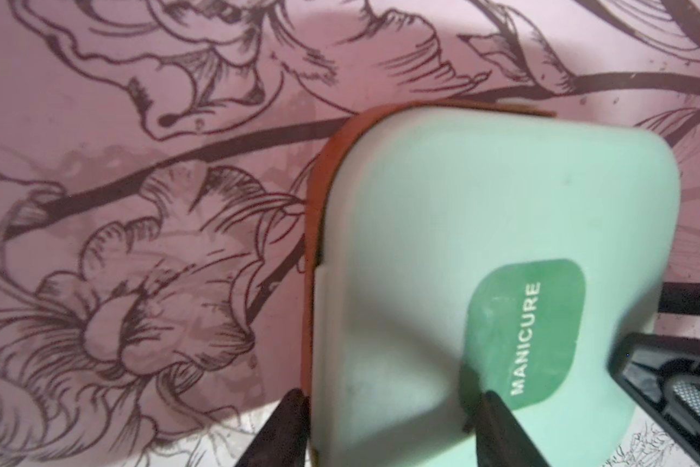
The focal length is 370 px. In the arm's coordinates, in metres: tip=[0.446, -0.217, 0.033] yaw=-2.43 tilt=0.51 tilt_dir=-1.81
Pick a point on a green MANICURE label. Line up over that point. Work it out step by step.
Green MANICURE label: pixel (526, 330)
Where the gripper would land: (394, 412)
Offset right in the image ≈ 0.033 m
Offset up in the image ≈ 0.019 m
Image right, in the arm's axes = (cos(yaw), sin(yaw)) = (cos(-2.43), sin(-2.43)) = (-0.757, -0.653)
Image up, in the arm's axes = (-sin(yaw), cos(yaw)) = (0.653, -0.757)
Move = offset right * image right + offset up * image up = 0.033 * (-0.757, -0.653) + 0.019 * (0.653, -0.757) = (-0.013, -0.036) m
Target = tip + move = (0.446, -0.217) + (-0.013, -0.036) = (0.433, -0.253) m
Length of the move = sqrt((-0.013)^2 + (-0.036)^2) = 0.038 m
Already lined up (within 0.02 m)? 0.038 >= 0.02, so no
